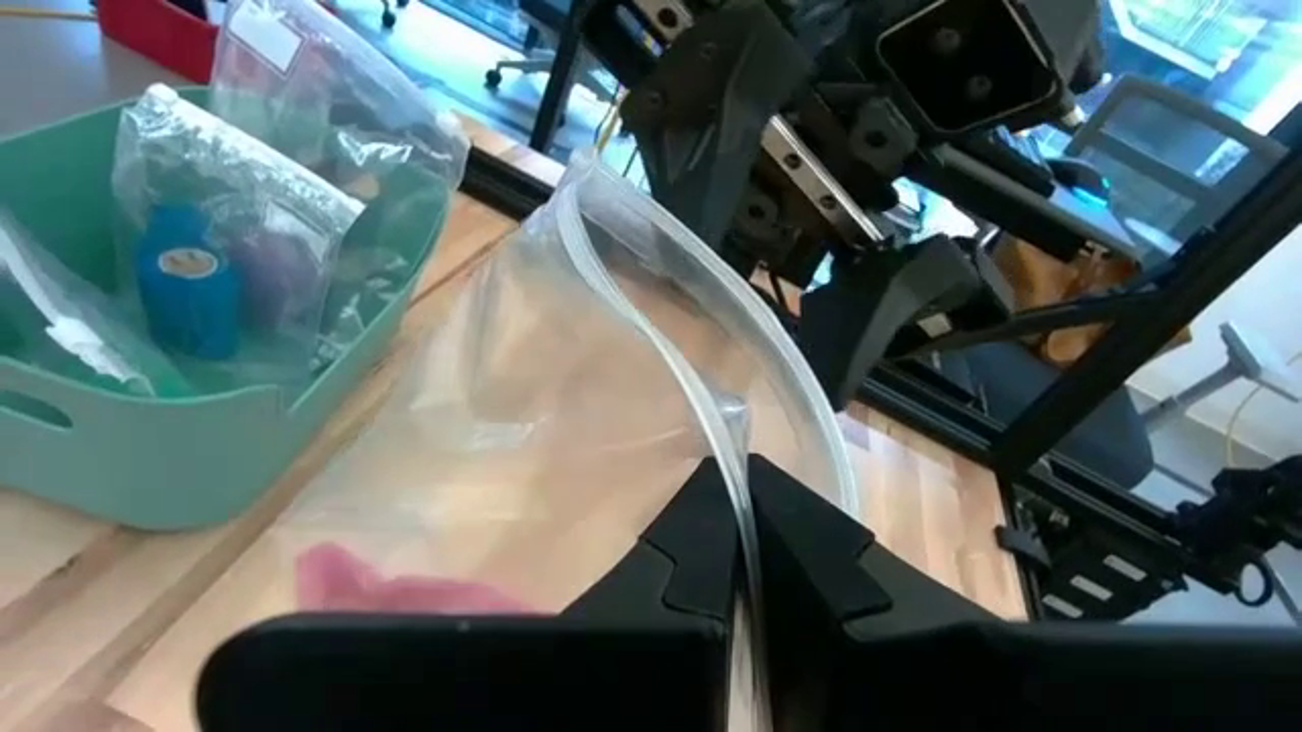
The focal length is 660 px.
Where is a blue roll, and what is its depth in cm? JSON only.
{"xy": [188, 277], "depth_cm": 38.5}
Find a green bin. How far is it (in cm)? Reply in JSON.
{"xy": [155, 464], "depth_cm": 28.6}
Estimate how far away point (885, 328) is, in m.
0.21
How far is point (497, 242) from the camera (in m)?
0.66
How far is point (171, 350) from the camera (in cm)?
40.6
